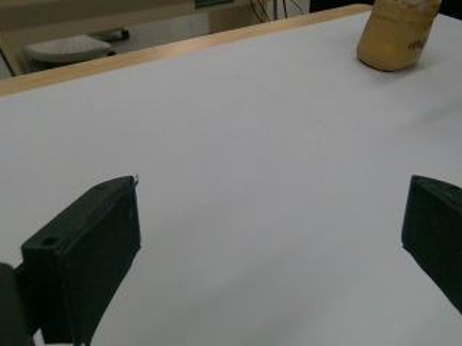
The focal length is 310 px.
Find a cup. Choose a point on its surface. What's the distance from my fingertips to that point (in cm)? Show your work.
Where the fingertips would meet: pixel (265, 193), depth ≈ 11.4 cm
Cup: pixel (394, 39), depth ≈ 37.0 cm
Forward = object depth - fingertip depth = 37.0 - 11.4 = 25.6 cm
Right of the fingertips ≈ 17.6 cm
Down from the fingertips ≈ -16.7 cm
Distance = sqrt(forward^2 + right^2 + down^2) = sqrt(25.6^2 + 17.6^2 + (-16.7)^2) = 35.3 cm
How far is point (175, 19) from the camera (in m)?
2.314
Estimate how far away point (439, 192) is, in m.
0.083
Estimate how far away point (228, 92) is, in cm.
35.7
